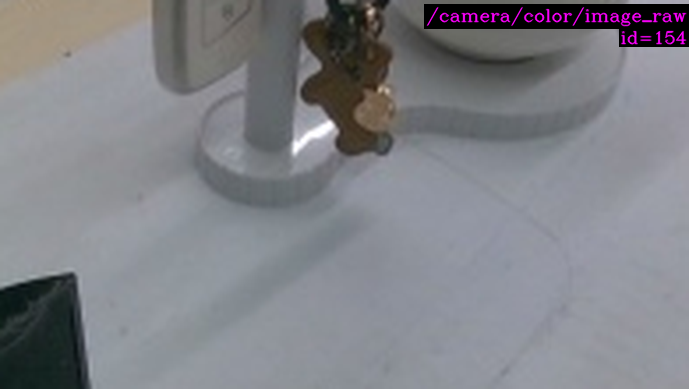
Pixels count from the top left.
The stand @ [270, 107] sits 29.9 centimetres from the camera.
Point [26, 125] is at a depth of 32.8 centimetres.
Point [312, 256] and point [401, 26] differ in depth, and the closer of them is point [312, 256].
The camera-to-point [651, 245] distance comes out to 32.0 centimetres.
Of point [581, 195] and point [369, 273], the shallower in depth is point [369, 273].
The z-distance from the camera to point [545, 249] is 31.1 centimetres.
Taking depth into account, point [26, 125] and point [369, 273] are 15.7 centimetres apart.
